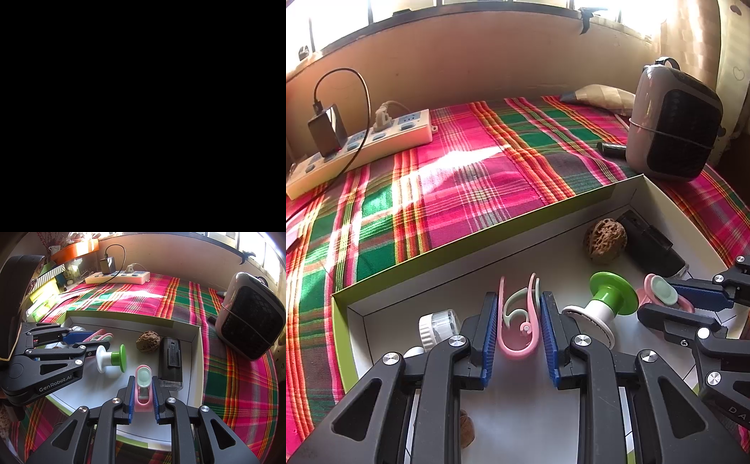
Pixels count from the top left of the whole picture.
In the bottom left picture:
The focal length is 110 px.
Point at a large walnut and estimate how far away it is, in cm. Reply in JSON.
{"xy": [148, 342], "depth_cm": 13.0}
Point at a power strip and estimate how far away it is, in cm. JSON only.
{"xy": [118, 277], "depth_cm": 29.0}
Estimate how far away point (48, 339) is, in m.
0.102
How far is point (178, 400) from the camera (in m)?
0.076
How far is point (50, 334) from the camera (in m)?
0.101
